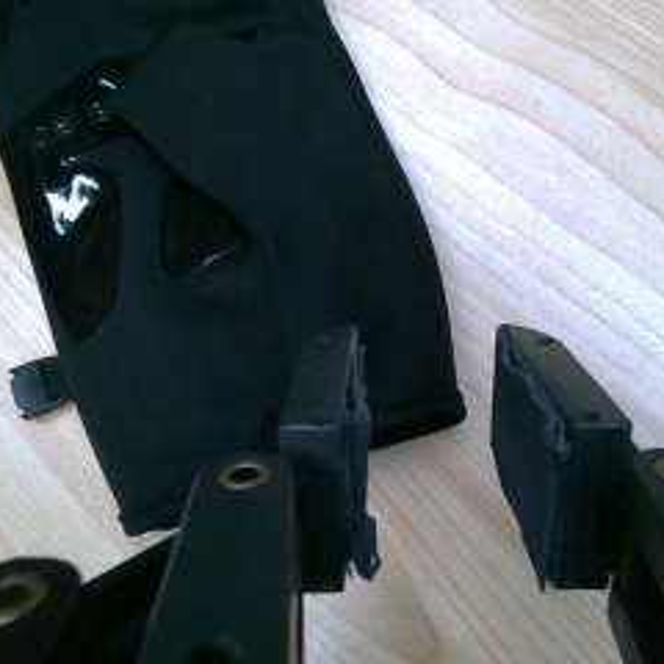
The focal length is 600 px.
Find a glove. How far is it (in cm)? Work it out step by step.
Pixel: (222, 222)
Edge pixels: (36, 273), (400, 170)
Size in pixels = √((400 − 36)² + (273 − 170)²) = 378 px
Physical size ≈ 9.4 cm
Depth = focal length × physical size ÷ size in pixels = 600 × 9.4 ÷ 378 = 14.9 cm
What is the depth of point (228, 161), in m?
0.147
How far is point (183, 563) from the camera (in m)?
0.055
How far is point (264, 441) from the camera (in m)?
0.122
